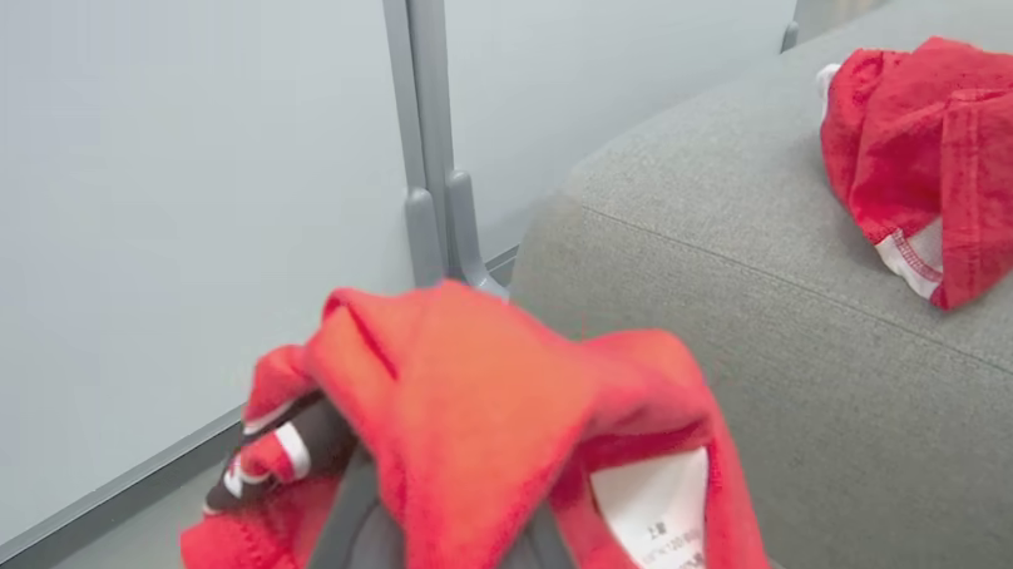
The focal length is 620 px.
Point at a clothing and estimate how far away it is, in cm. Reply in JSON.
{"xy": [976, 138], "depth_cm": 31.6}
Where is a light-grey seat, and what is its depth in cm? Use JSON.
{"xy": [981, 441], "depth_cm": 32.3}
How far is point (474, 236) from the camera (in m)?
0.826
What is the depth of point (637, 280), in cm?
46.0
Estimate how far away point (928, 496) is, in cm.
34.7
